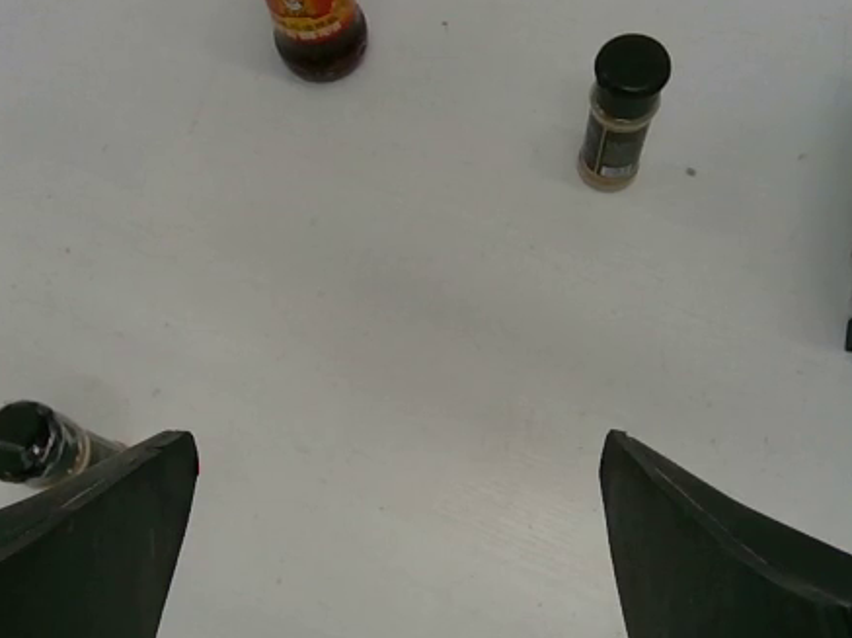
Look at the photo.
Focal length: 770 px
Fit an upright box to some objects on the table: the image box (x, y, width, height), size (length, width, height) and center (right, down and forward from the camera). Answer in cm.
1. spice jar: [577, 35, 94, 156], [3.9, 3.8, 10.3], [11.5, -11.6, 46.5] cm

